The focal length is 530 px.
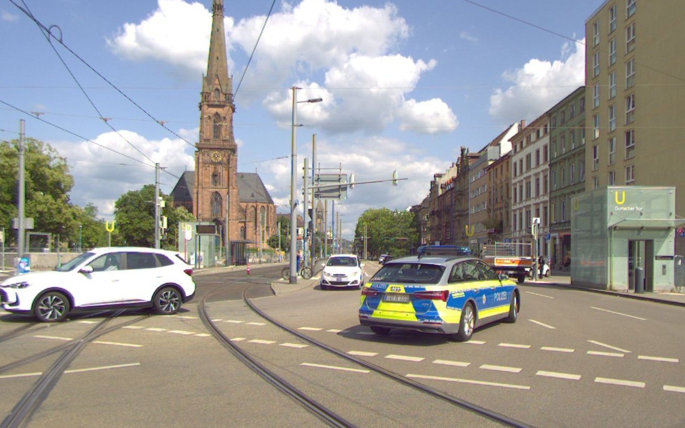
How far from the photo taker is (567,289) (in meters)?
20.0

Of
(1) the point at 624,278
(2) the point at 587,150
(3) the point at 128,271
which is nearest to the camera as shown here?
(3) the point at 128,271

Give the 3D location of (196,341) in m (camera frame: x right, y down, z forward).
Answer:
(-2.44, 2.05, 8.73)

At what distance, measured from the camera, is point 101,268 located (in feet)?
39.5

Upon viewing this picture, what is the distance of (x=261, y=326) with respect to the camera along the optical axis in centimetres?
1056

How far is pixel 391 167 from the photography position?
32685 mm

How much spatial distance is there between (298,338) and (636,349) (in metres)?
5.28

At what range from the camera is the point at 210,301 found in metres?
15.7

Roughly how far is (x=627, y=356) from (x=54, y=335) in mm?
9286

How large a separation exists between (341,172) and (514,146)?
45.7 meters

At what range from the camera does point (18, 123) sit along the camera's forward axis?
26070 millimetres

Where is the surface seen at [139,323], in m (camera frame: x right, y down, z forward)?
(-4.18, 2.17, 10.69)

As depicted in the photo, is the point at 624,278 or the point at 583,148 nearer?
the point at 624,278

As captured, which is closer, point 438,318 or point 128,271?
point 438,318

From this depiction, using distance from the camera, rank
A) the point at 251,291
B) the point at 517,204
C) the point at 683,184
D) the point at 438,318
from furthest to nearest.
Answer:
the point at 517,204 → the point at 683,184 → the point at 251,291 → the point at 438,318

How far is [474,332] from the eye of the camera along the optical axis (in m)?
9.55

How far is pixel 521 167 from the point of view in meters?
68.5

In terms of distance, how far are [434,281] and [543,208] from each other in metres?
56.8

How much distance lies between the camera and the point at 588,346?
8215mm

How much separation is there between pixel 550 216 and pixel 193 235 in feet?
127

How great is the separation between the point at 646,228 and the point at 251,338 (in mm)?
19779

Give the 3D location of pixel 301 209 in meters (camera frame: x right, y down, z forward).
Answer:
(-2.50, -0.22, 32.27)
